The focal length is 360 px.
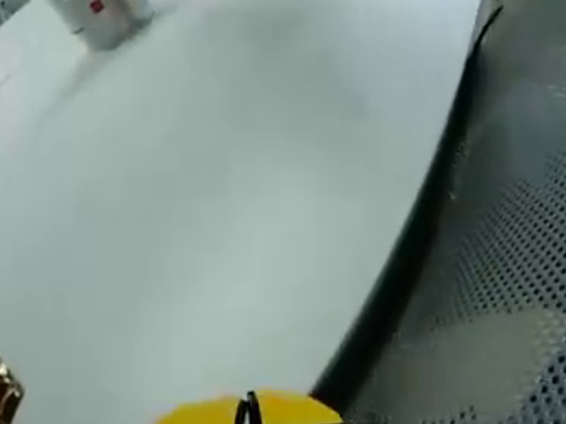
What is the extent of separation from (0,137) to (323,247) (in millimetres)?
371

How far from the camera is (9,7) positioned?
188.0 cm

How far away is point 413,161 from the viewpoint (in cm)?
17.9

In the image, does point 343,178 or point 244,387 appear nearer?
point 244,387

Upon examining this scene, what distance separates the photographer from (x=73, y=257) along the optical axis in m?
0.191

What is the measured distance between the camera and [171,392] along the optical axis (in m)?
0.140

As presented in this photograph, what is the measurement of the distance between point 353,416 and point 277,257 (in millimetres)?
80

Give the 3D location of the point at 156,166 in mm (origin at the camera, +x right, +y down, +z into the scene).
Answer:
(-79, -29, 214)

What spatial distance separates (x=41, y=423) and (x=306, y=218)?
0.603 ft

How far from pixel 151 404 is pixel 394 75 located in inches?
9.22

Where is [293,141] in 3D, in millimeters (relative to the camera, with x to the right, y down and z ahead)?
(6, -40, 201)

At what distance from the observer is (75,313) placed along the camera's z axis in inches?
6.70

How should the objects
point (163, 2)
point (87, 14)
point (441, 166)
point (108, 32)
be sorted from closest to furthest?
point (441, 166) < point (87, 14) < point (108, 32) < point (163, 2)

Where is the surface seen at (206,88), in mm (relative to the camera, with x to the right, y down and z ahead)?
(-53, -90, 245)

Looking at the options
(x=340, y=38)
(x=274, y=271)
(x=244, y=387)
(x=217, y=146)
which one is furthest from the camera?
(x=340, y=38)

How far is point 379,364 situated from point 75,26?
405mm

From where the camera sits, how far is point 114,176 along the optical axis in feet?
0.716

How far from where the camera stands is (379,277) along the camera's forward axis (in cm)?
15.3

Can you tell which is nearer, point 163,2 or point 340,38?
point 340,38

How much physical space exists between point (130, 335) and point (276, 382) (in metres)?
0.076

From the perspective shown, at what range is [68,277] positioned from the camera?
0.603ft

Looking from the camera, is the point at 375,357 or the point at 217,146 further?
the point at 217,146

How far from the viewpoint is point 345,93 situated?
0.214m
